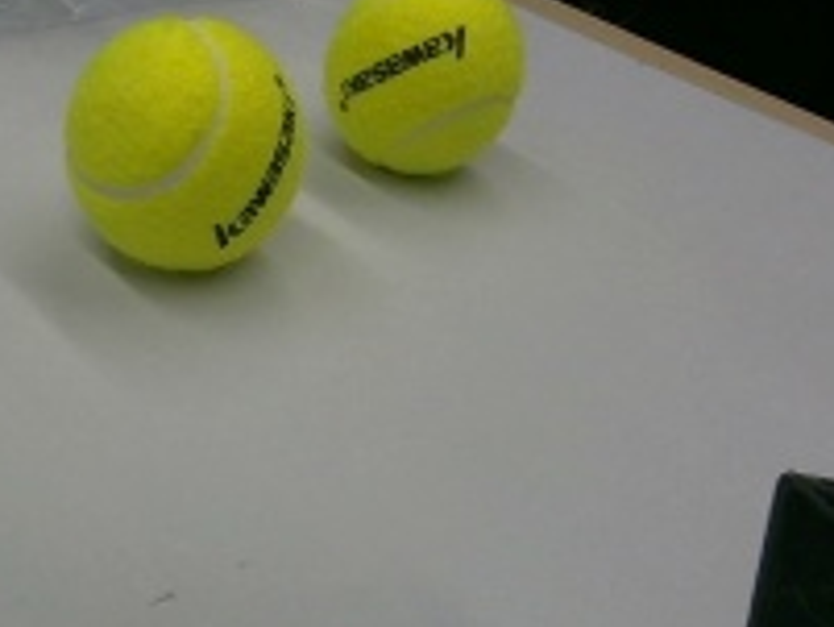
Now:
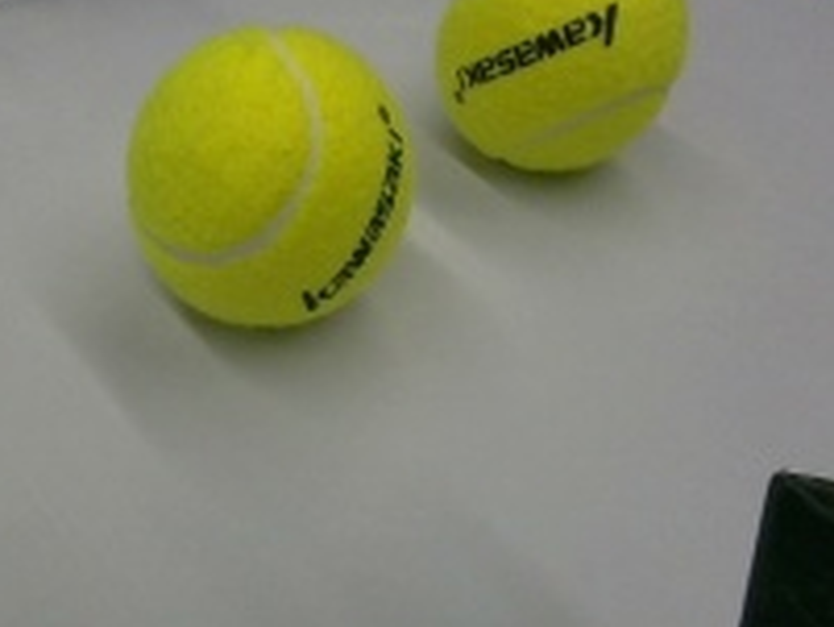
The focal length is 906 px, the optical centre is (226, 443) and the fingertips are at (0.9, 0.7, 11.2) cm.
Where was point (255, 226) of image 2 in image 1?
[175, 161]
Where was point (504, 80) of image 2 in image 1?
[379, 88]
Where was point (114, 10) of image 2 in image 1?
[47, 49]
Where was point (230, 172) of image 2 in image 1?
[154, 113]
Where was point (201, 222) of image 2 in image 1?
[130, 158]
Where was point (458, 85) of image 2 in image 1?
[342, 95]
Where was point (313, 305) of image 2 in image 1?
[224, 241]
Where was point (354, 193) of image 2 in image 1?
[257, 137]
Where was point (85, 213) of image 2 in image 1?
[25, 190]
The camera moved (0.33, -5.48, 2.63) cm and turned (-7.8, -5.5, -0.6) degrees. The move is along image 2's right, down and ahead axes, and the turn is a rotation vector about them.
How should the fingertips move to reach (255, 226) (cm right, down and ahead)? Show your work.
Same point in image 1: (175, 161)
Lens distortion: small
Without the rotation = (175, 161) rotated by (7.8, 5.5, 0.6) degrees = (266, 19)
Parallax in y = 19 - 226 = -207 px
Pixels from centre = 19 - 443 = -424 px
Depth = (focal length × move down - pixels from centre × move ahead) / parallax = (906 × (-5.48) - (-424) × 2.63) / (-207) = (-4964.88 - (-1115.12)) / (-207) = -3849.76 / (-207) = 18.6 cm
Right of the camera = (x - centre x) × depth / focal length = (255 - 226) × 18.6 / 906 = 0.6 cm
Down from the camera = (y - centre y) × depth / focal length = (226 - 443) × 18.6 / 906 = -4.5 cm
From the fingertips = (right, down, depth) - fingertips = (0.6, -4.5, 18.6) - (0.9, 0.7, 11.2) = (-0.3, -5.2, 7.4) cm
Would closing now pinch that exact spot? no
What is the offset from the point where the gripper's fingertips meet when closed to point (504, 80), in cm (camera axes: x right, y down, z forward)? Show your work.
Same point in image 1: (379, 88)
Lens distortion: small
Without the rotation = (379, 88) rotated by (7.8, 5.5, 0.6) degrees = (489, -71)
Parallax in y = -71 - 80 = -151 px
Pixels from centre = -71 - 443 = -514 px
Depth = (focal length × move down - pixels from centre × move ahead) / parallax = (906 × (-5.48) - (-514) × 2.63) / (-151) = (-4964.88 - (-1351.82)) / (-151) = -3613.06 / (-151) = 23.9 cm
Right of the camera = (x - centre x) × depth / focal length = (504 - 226) × 23.9 / 906 = 7.3 cm
Down from the camera = (y - centre y) × depth / focal length = (80 - 443) × 23.9 / 906 = -9.6 cm
From the fingertips = (right, down, depth) - fingertips = (7.3, -9.6, 23.9) - (0.9, 0.7, 11.2) = (6.4, -10.3, 12.7) cm
Would closing now pinch that exact spot? no
